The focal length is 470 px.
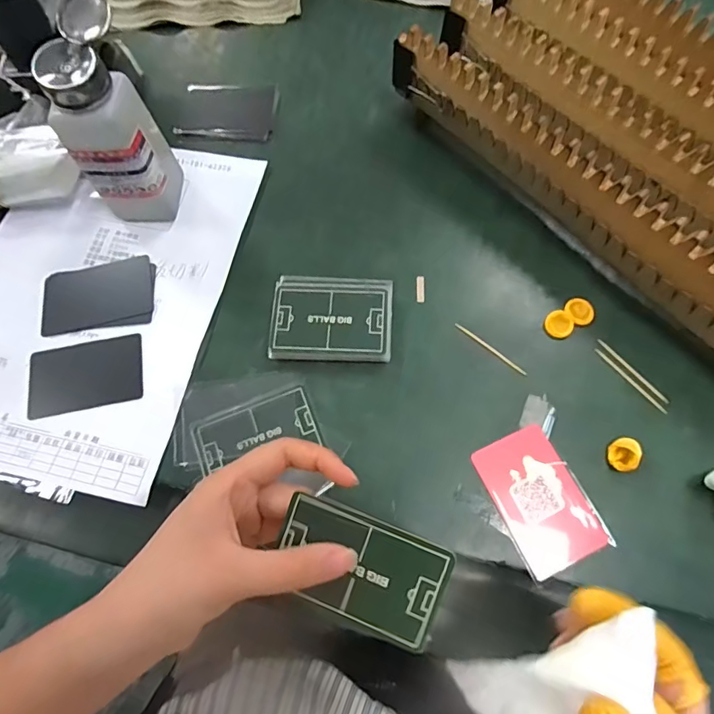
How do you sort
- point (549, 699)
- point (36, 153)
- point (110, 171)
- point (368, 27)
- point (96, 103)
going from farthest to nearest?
1. point (368, 27)
2. point (36, 153)
3. point (110, 171)
4. point (96, 103)
5. point (549, 699)

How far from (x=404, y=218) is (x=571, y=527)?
0.265 metres

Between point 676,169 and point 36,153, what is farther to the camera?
point 36,153

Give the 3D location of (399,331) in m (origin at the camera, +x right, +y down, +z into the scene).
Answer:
(0.032, -0.019, 0.357)

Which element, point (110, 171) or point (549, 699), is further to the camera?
point (110, 171)

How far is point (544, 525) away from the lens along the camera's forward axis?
1.009 ft

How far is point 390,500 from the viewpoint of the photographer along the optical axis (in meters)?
0.318

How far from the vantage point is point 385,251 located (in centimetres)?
38.7

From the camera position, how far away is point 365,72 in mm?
455

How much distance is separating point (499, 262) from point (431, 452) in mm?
162

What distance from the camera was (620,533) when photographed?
0.998ft

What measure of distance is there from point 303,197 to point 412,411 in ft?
0.674

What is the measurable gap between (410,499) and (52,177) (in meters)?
0.393

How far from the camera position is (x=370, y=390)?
1.135 ft

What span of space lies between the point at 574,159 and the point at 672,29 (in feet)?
0.523

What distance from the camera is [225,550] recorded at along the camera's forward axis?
0.728 ft

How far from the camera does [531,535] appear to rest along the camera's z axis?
1.001 ft

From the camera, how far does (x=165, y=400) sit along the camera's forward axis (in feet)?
1.128

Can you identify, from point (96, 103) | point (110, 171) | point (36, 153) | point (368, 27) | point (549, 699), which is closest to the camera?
point (549, 699)

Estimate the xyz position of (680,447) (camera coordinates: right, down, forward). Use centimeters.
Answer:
(21.9, 6.1, 31.9)

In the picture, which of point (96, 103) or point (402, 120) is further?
point (402, 120)

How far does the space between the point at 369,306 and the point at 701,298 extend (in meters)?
0.218

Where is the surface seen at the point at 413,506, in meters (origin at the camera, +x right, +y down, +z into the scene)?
(0.038, 0.100, 0.317)
